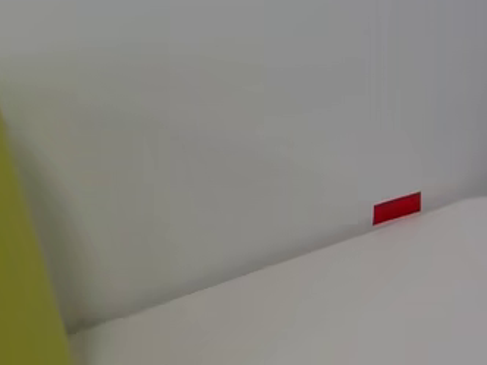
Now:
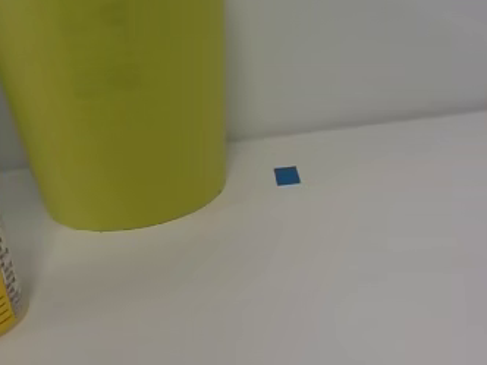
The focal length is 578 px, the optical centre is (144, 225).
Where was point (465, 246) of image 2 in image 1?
out of view
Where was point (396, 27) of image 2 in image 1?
[246, 169]
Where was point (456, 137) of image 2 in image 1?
[338, 285]
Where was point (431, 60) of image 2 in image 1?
[291, 196]
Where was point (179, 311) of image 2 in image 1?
out of view
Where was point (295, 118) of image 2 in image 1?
[157, 284]
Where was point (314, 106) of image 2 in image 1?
[175, 268]
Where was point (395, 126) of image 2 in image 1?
[269, 275]
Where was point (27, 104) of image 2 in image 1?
out of view
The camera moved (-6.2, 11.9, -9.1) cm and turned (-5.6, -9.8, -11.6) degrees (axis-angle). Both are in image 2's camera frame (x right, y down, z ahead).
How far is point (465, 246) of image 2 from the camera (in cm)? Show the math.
Match in image 1: out of view, so can't triangulate
Depth ≈ 34.8 cm
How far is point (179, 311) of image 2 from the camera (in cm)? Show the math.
Match in image 1: out of view, so can't triangulate
Depth ≈ 33.4 cm
